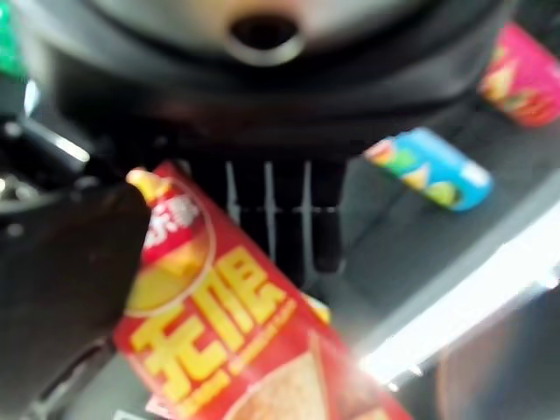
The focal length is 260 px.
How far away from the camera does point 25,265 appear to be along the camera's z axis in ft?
0.166

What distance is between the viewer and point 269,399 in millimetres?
72

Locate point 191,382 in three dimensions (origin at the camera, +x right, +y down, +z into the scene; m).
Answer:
(-0.024, 0.045, 0.073)

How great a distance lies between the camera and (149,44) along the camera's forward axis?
0.044m

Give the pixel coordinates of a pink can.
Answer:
(525, 73)

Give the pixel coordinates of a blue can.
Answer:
(428, 166)

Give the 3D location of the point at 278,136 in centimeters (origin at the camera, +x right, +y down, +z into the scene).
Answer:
(0.0, -2.0, 6.2)

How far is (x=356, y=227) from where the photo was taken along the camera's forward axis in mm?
504

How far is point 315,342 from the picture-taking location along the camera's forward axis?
0.078 metres

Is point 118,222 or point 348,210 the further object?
point 348,210

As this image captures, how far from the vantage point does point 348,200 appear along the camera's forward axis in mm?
482

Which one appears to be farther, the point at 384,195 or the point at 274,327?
the point at 384,195

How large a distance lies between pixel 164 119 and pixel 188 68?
13 millimetres

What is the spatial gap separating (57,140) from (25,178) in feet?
0.040

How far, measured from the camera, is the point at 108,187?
0.198 ft

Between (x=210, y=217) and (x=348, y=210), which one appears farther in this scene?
(x=348, y=210)

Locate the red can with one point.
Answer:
(227,332)

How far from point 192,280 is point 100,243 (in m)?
0.027

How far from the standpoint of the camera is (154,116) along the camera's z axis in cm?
5.5

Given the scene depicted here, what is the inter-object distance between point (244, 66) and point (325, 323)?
0.075 m
